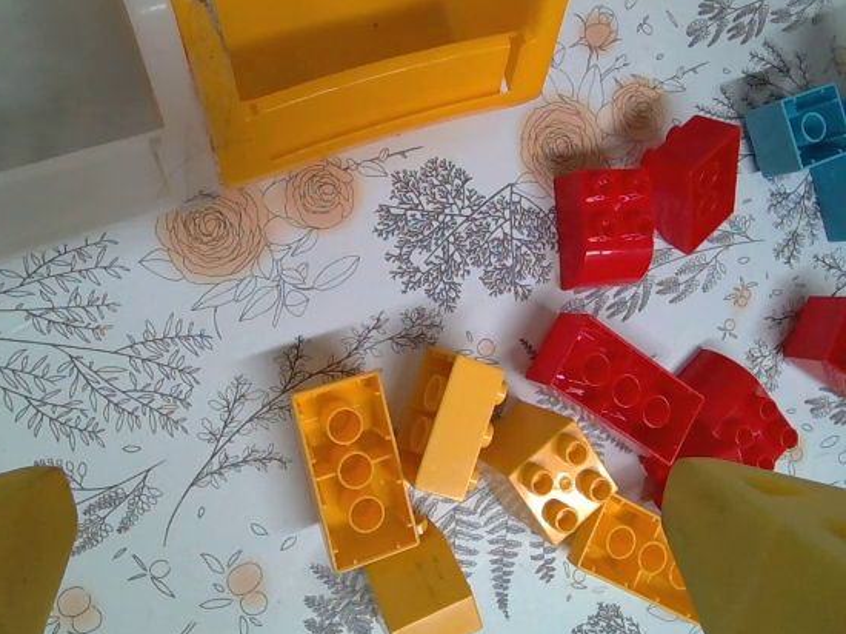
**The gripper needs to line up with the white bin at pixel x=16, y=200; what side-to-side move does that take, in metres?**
left by 0.101

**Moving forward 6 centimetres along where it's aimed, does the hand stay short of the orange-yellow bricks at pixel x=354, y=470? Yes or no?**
Yes.

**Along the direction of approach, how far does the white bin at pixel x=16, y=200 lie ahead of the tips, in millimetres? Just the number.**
93

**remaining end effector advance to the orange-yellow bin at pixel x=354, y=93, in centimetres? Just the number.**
12.3

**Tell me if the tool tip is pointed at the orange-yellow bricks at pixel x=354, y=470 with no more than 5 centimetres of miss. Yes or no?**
No.

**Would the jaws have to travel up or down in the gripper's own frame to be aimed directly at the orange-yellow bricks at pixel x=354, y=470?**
down

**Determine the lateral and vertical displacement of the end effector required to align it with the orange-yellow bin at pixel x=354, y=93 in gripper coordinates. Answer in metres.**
left by 0.004, up by 0.040

